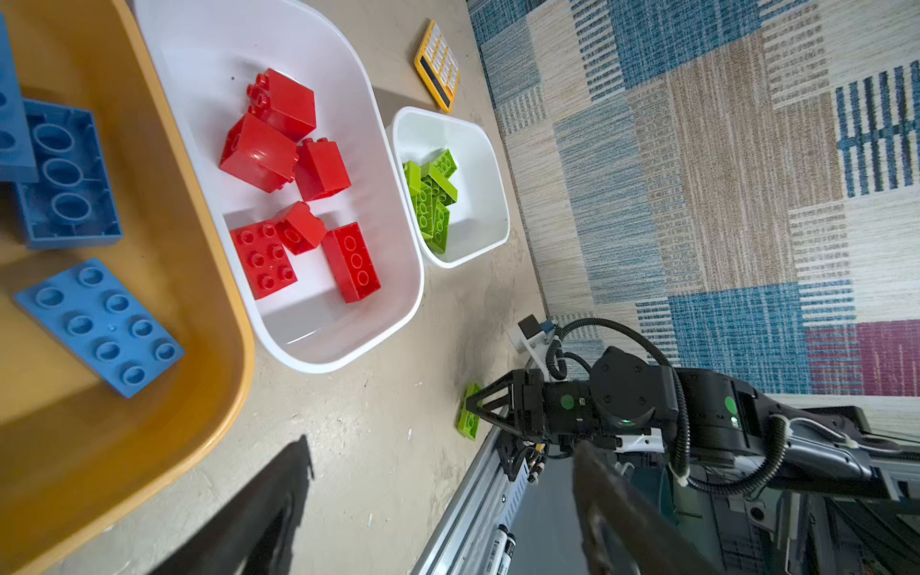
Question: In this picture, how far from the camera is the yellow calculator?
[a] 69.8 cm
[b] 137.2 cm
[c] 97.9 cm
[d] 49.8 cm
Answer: d

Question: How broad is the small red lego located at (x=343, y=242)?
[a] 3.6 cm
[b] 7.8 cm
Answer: a

